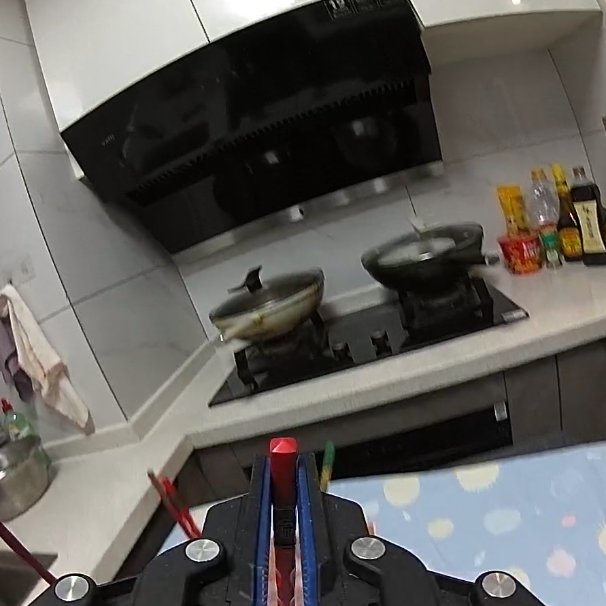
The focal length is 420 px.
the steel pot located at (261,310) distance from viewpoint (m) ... 0.99
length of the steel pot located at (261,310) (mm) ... 261
